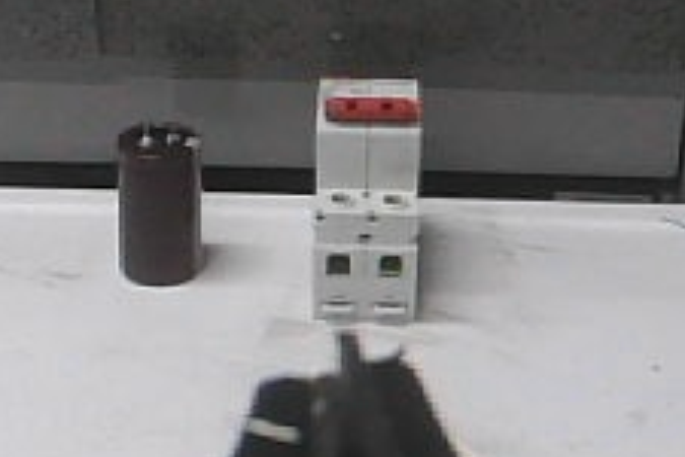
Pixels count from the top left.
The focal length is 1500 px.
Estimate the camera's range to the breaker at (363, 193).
About 50.4 centimetres

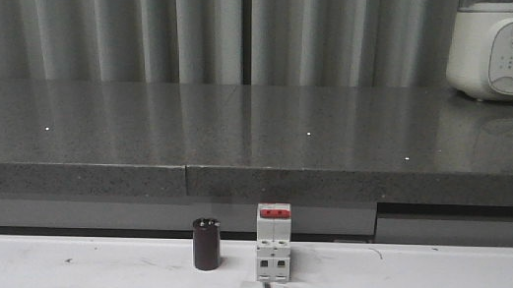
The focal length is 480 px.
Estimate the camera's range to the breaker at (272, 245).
About 49.6 centimetres

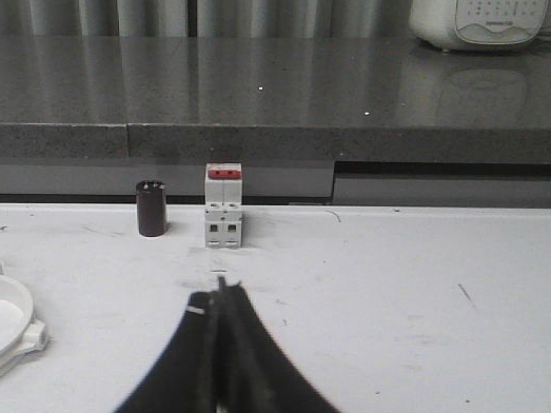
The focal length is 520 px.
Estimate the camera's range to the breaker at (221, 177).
About 49.6 centimetres

